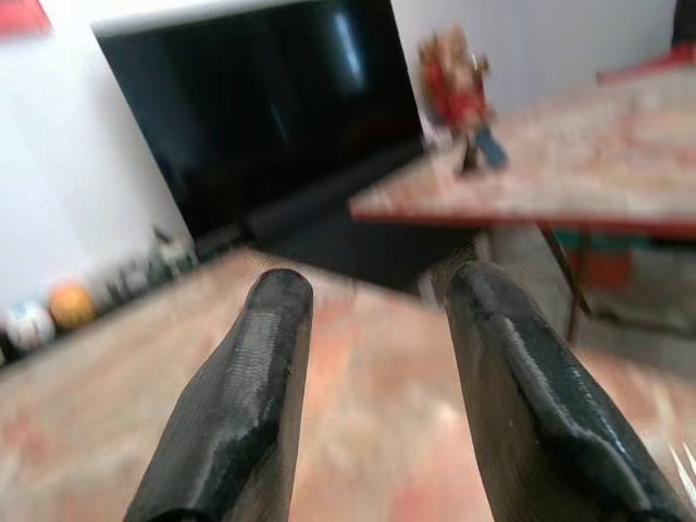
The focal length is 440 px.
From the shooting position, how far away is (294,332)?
0.07m

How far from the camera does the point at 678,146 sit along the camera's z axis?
0.62 metres

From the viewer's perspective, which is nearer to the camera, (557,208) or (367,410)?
(367,410)

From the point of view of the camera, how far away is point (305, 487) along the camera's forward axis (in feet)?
0.96

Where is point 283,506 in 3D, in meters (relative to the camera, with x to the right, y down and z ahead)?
(-0.011, 0.038, 0.066)

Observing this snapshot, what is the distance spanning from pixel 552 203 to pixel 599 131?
1.071 feet

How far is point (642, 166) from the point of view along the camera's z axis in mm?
596

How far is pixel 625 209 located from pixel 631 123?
1.262 ft

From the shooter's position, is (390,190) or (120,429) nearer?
(120,429)

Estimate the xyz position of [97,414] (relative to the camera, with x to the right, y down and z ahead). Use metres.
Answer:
(-0.272, 0.165, 0.458)

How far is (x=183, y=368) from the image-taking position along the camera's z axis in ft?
1.62

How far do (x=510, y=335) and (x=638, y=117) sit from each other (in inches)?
36.40

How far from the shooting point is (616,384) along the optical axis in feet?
0.96

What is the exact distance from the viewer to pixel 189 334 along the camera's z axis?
1.861 ft

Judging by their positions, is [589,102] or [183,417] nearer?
[183,417]

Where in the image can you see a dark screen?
(261, 120)

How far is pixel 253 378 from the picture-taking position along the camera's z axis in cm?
6.1

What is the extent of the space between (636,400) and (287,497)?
0.29 metres
